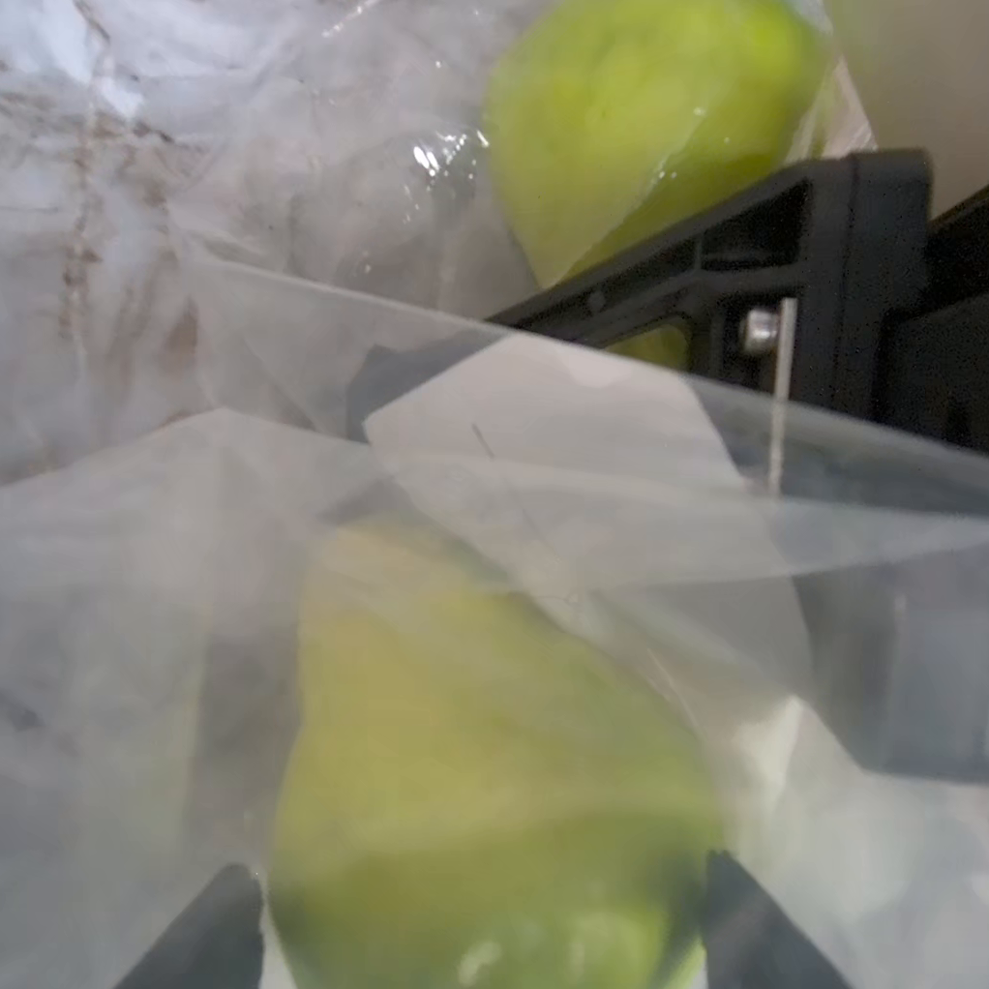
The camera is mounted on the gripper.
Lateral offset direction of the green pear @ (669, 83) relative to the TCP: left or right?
right

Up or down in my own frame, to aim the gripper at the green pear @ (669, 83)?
up

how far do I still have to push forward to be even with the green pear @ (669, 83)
6.4 cm

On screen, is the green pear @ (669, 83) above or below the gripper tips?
above

